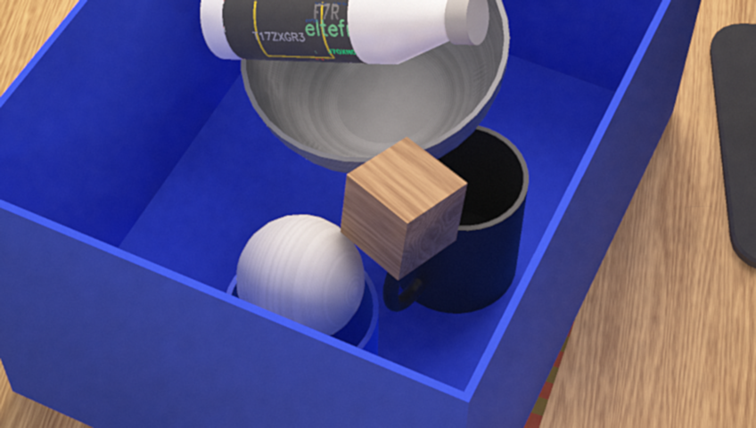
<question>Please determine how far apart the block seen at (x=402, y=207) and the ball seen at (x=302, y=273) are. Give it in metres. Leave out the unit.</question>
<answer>0.067</answer>
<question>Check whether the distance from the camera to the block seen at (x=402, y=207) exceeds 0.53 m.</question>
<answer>yes</answer>
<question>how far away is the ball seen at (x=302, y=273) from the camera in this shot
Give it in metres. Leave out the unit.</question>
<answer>0.833</answer>
